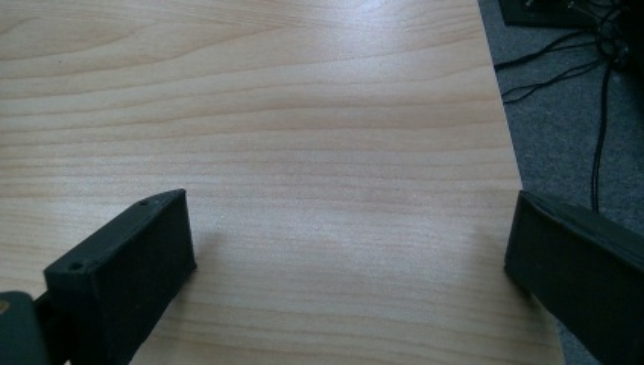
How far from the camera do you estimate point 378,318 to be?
0.300 ft

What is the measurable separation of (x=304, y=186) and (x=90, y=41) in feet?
0.379

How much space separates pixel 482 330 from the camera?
0.090 meters

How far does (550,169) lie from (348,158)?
3.744 ft

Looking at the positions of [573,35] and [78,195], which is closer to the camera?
[78,195]

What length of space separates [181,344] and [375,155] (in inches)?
3.22

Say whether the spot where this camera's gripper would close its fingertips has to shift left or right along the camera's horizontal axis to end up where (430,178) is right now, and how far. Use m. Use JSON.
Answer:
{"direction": "right", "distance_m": 0.028}

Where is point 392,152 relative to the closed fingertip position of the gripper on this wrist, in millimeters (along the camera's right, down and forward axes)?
(16, -17, 3)

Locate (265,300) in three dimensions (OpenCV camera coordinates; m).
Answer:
(-0.016, 0.034, 0.094)

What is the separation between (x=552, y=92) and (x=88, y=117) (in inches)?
55.00

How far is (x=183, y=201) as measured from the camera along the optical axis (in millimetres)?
81

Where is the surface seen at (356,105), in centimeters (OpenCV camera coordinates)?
(1.3, -2.9, 12.5)

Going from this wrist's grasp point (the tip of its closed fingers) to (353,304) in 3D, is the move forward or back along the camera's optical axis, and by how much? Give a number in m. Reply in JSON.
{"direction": "back", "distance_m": 0.019}

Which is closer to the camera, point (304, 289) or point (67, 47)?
point (304, 289)

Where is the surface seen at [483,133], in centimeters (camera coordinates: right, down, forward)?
(5.9, -1.8, 11.9)

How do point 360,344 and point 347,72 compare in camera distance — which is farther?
point 347,72

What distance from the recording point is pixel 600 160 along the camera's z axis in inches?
40.39

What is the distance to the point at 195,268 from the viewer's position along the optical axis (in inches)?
3.81

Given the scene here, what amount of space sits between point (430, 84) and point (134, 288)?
0.118m

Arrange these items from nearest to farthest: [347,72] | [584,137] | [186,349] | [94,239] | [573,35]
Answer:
1. [94,239]
2. [186,349]
3. [347,72]
4. [584,137]
5. [573,35]

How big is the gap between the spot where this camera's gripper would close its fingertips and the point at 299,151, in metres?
0.024

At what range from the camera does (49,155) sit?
11.4 centimetres

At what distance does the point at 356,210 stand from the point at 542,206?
0.165 ft

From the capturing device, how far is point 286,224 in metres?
0.104

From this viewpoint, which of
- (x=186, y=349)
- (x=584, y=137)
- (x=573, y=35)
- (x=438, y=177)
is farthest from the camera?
(x=573, y=35)

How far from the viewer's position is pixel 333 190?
0.109 meters

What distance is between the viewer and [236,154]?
115mm
